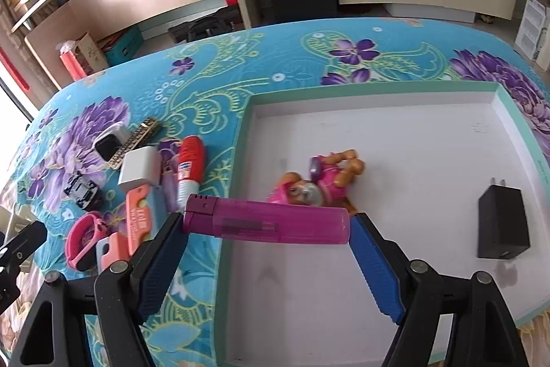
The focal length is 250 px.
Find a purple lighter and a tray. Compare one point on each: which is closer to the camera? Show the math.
Purple lighter: pixel (216, 216), depth ≈ 11.2 cm
Tray: pixel (298, 312), depth ≈ 14.4 cm
Compare the depths: 11.2 < 14.4
Closer: purple lighter
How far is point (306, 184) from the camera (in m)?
0.167
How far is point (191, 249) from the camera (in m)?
0.190
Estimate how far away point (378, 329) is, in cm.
12.3
